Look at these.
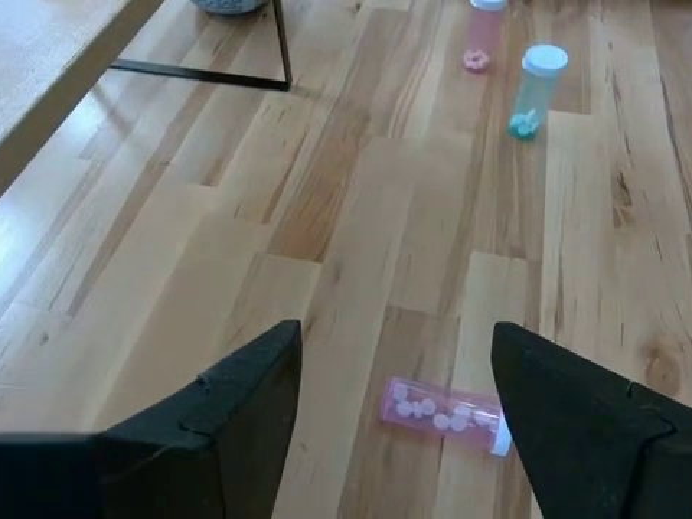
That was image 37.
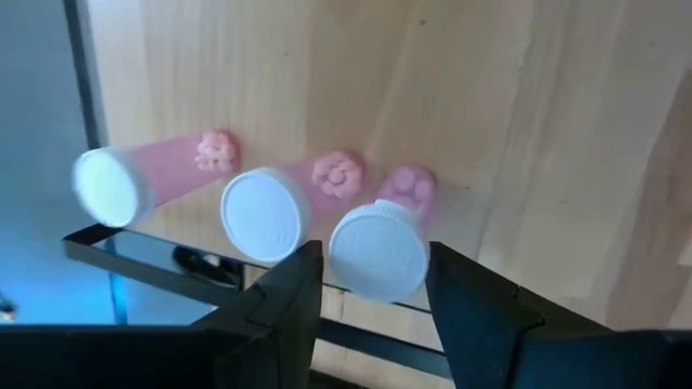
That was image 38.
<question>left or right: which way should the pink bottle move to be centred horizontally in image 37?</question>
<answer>left</answer>
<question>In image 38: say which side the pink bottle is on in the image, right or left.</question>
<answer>left</answer>
